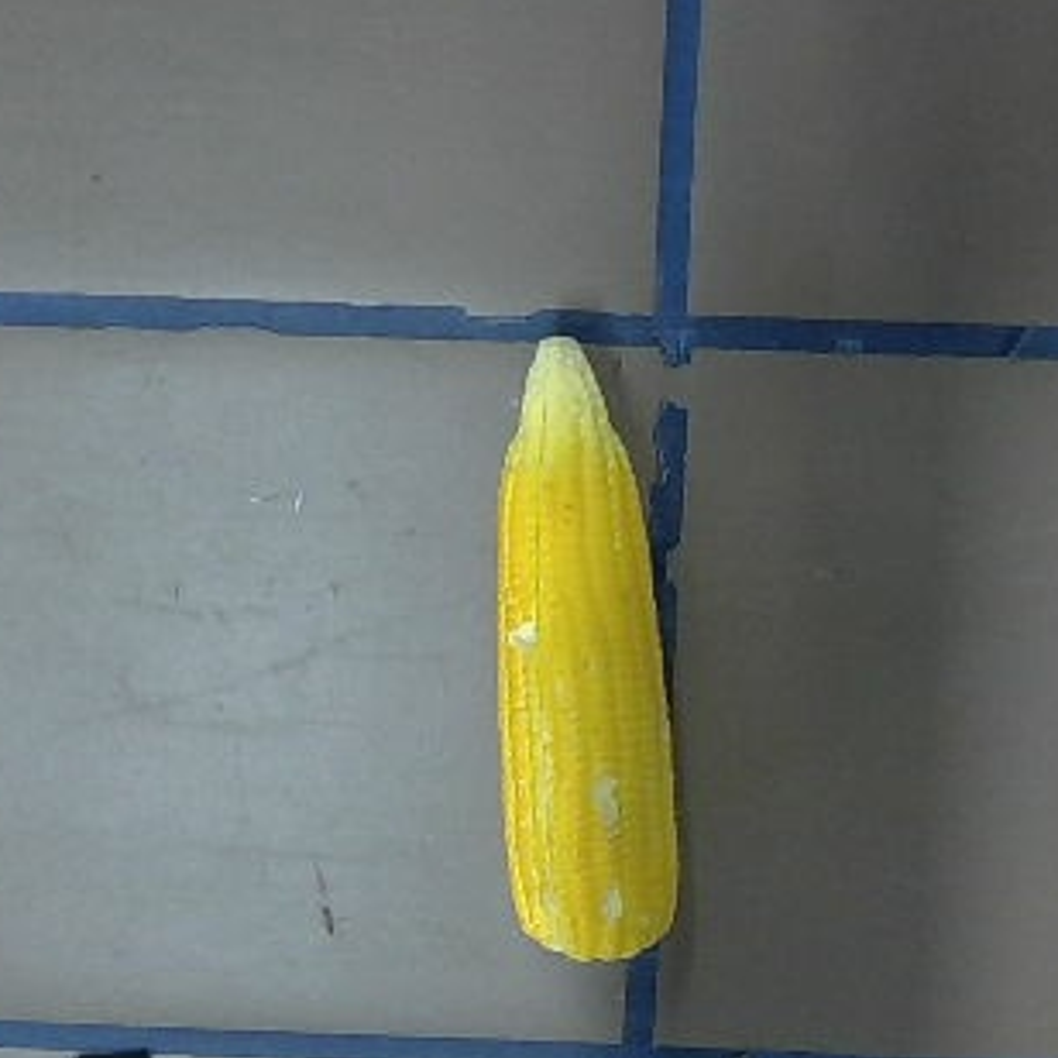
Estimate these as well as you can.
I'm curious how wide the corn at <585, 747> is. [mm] Approx. 46 millimeters
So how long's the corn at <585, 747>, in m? Approx. 0.181 meters
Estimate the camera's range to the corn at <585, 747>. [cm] Approx. 45.1 centimeters
